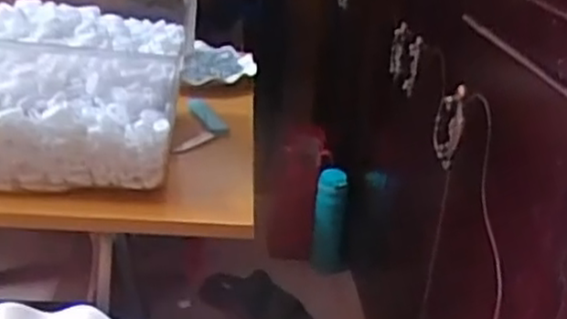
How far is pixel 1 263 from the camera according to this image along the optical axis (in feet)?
4.64

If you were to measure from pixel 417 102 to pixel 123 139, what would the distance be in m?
0.61

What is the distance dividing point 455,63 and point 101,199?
2.069 ft

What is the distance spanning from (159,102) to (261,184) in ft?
3.40

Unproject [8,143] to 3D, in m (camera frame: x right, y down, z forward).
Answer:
(-0.232, -0.012, 0.628)

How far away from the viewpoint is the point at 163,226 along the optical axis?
649mm

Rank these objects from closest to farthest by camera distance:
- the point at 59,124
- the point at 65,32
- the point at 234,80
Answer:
the point at 59,124, the point at 65,32, the point at 234,80

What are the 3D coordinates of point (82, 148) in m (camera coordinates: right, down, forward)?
(-0.172, -0.008, 0.634)

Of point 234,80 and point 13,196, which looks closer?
point 13,196

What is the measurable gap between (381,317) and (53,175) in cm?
69.9

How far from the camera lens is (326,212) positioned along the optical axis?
1469 mm

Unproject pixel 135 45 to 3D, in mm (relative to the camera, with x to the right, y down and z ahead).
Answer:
(-143, -110, 722)

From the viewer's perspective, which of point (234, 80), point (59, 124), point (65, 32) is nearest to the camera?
point (59, 124)

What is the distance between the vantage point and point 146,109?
0.67m

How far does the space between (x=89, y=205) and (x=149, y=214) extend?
54mm

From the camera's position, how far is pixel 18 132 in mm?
624

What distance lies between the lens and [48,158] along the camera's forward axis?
0.64 meters

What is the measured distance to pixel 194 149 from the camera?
0.80 m

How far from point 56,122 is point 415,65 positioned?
2.098 feet

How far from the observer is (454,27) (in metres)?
1.04

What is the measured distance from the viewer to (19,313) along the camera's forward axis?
0.45 m

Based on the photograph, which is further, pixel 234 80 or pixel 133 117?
pixel 234 80
